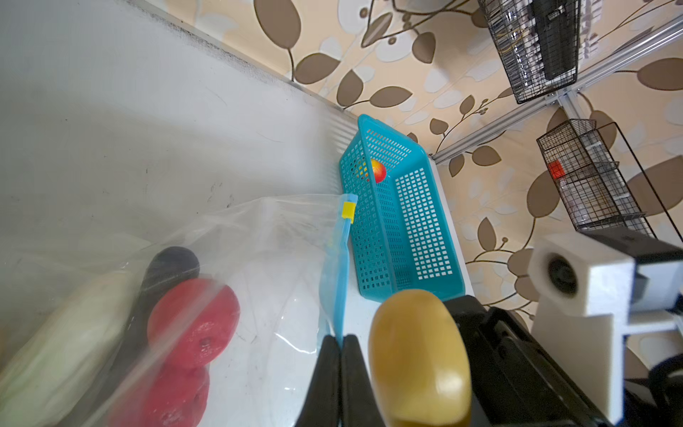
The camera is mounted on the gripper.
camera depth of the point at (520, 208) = 0.783 m
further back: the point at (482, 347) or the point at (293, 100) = The point at (293, 100)
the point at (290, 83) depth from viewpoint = 0.535 m
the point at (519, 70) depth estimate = 0.399 m
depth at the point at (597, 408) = 0.115 m
